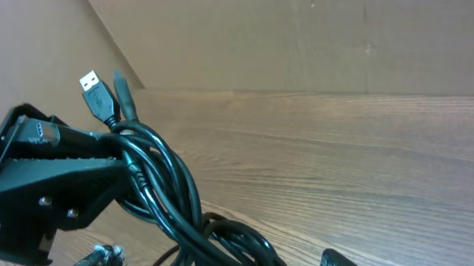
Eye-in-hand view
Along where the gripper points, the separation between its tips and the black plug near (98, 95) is 12.0 cm.
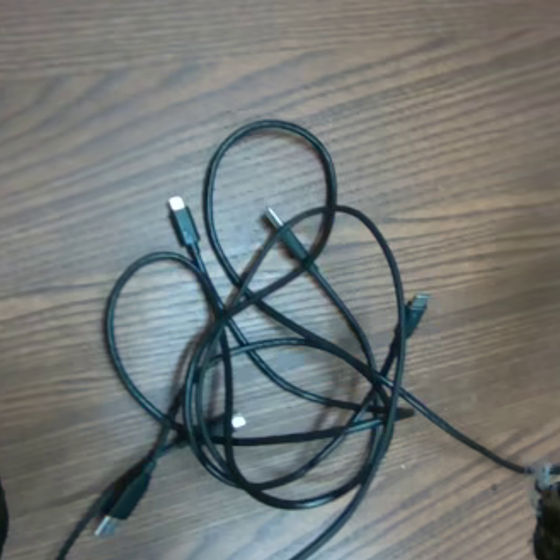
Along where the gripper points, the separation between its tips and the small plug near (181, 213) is 25.0 cm.
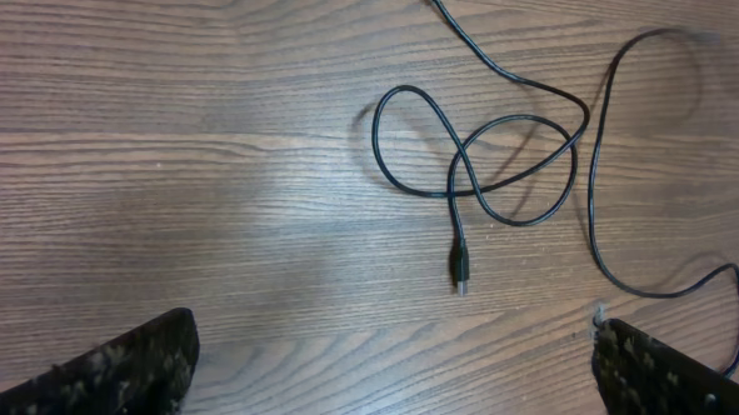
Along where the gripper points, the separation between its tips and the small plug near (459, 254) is 22.2 cm.
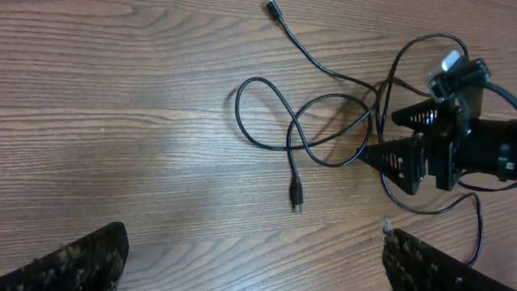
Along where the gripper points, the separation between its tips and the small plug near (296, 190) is 22.0 cm.
